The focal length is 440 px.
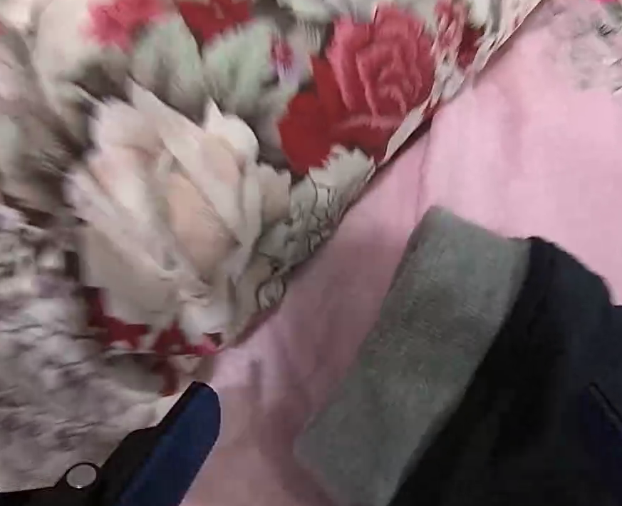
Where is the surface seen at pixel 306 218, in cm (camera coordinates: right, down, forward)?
(-0.2, -1.2, 15.6)

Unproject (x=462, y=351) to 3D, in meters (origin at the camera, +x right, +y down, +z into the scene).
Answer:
(0.045, 0.030, 0.125)

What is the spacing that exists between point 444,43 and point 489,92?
0.07 m

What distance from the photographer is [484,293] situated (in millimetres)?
126

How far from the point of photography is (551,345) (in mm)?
119

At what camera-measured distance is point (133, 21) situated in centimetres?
10.2

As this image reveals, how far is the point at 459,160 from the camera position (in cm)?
19.9

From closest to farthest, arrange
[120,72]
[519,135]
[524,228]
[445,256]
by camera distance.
1. [120,72]
2. [445,256]
3. [524,228]
4. [519,135]

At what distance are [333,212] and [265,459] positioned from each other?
9.7 centimetres

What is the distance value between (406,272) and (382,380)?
0.03 meters

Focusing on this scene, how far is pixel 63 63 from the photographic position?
0.316 feet

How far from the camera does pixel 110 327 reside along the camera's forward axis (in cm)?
10.4

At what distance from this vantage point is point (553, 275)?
12.4 cm

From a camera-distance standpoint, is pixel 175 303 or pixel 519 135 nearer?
pixel 175 303

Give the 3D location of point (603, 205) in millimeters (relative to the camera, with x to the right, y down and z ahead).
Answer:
(150, -26, 190)

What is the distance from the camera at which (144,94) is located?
10.4 centimetres

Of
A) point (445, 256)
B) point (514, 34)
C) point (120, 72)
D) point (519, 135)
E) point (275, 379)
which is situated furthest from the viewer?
point (514, 34)

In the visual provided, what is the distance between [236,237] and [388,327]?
5.4cm

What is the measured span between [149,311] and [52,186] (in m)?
0.04

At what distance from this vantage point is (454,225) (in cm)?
13.3

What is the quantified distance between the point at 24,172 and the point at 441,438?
0.14 metres

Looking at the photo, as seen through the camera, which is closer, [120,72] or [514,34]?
[120,72]

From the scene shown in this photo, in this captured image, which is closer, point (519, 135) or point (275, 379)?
point (275, 379)
